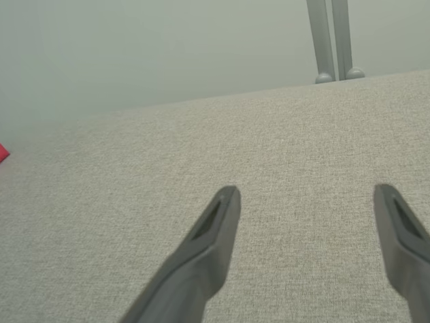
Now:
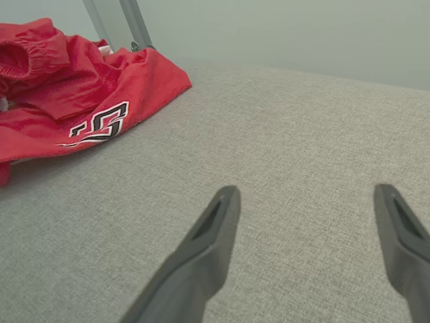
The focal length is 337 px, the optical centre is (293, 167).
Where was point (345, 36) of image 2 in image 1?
[170, 67]
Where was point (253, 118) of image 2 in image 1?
[68, 163]
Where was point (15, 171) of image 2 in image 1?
out of view
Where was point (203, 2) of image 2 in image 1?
[23, 71]
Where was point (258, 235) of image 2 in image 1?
[69, 253]
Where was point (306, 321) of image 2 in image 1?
[108, 298]
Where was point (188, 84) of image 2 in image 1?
[5, 153]
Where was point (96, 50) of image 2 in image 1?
out of view
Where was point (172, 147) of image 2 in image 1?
out of view
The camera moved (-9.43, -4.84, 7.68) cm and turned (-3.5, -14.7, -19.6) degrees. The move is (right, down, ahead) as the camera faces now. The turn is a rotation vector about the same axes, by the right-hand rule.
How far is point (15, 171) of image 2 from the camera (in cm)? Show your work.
In image 1: out of view, so can't triangulate
Depth ≈ 33.7 cm
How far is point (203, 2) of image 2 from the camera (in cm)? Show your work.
In image 1: (23, 71)
Lens distortion: too large to triangulate
Depth ≈ 83.8 cm
